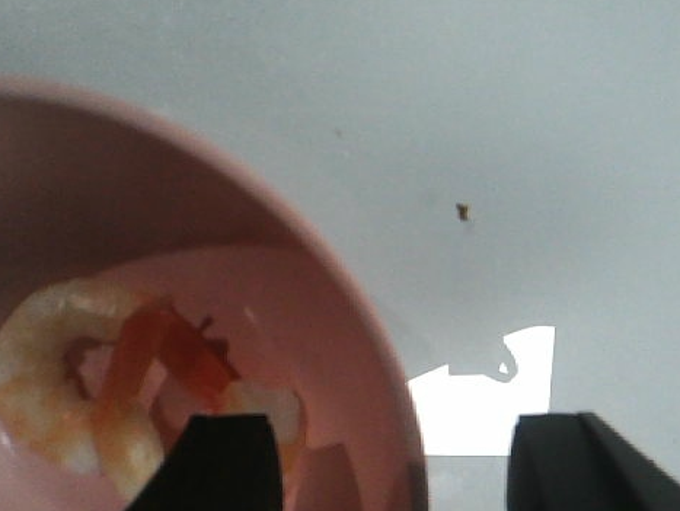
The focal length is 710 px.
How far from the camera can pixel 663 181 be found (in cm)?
15.8

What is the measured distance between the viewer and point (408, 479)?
0.423 feet

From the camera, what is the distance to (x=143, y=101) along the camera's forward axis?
15.2cm

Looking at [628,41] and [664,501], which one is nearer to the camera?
[664,501]

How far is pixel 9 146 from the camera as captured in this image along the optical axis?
0.118 m

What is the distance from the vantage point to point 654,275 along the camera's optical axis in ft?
0.529

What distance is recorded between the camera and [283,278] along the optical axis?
0.490ft

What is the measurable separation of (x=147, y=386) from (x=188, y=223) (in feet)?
0.132

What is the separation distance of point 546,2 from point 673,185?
5.0 centimetres

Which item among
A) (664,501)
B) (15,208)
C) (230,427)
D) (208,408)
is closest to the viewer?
(664,501)

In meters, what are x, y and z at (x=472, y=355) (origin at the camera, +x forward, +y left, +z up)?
(0.164, -0.031, -0.023)

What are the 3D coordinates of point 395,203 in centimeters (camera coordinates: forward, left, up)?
(15.8, -1.2, 1.2)

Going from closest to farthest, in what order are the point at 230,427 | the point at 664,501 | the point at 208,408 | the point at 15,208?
1. the point at 664,501
2. the point at 230,427
3. the point at 15,208
4. the point at 208,408

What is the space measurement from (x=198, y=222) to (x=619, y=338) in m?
0.099

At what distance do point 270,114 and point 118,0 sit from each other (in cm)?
3.7

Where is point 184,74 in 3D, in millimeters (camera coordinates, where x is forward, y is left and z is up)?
(151, 32, 37)

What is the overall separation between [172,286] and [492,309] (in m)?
0.071

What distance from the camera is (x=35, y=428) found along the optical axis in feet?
0.511

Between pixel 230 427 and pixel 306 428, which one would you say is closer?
pixel 230 427

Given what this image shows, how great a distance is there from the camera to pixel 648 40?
15.5 cm

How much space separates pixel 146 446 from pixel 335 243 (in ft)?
0.195

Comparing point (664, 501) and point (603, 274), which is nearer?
point (664, 501)

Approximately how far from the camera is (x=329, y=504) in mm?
138
